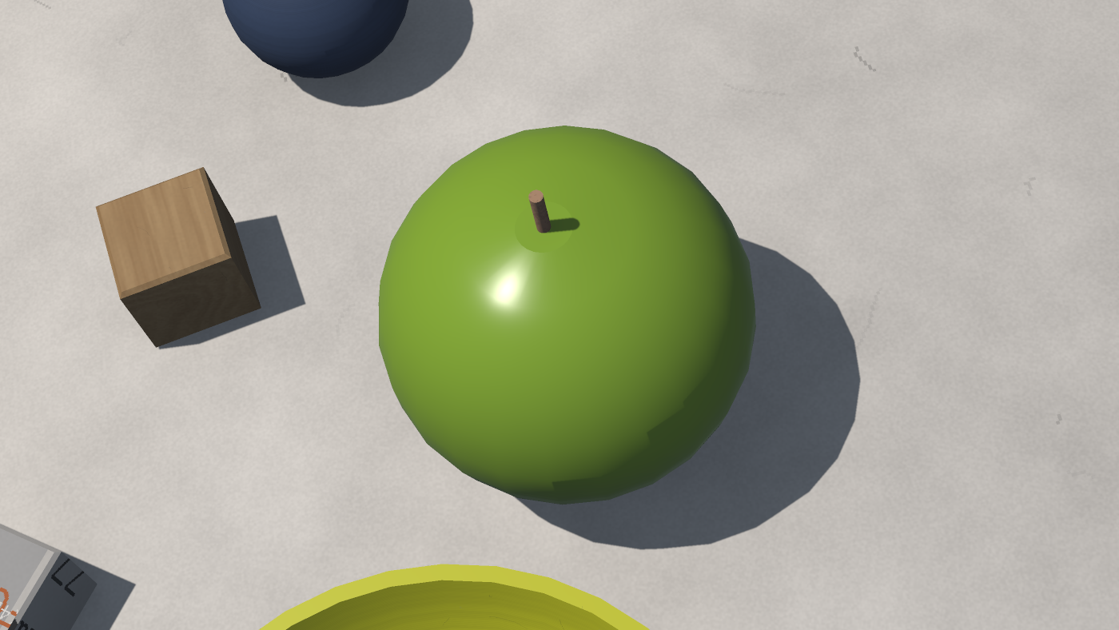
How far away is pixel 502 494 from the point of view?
13.66 inches

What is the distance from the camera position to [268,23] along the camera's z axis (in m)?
0.37

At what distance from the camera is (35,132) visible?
1.326 ft

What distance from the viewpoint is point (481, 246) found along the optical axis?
299mm

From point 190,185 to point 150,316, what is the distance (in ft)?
0.09

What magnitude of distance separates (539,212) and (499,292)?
0.02 m

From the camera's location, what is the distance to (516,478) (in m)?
0.31

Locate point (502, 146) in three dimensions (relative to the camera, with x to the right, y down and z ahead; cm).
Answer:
(-1.0, -3.1, 31.4)

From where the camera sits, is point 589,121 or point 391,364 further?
point 589,121

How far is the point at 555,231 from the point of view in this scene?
29.7cm

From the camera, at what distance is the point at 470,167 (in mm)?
312

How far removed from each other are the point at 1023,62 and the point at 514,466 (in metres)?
0.16

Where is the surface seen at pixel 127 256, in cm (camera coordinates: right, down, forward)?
(-8.9, -1.2, 35.6)

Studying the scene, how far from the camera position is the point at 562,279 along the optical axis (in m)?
0.29

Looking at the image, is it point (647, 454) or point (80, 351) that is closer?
point (647, 454)

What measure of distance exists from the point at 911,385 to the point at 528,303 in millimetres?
95

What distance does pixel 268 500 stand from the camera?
0.35 meters

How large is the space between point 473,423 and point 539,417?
1.3cm

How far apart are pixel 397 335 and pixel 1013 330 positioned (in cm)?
12.8

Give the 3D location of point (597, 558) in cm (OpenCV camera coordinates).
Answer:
(0.7, 4.8, 33.8)
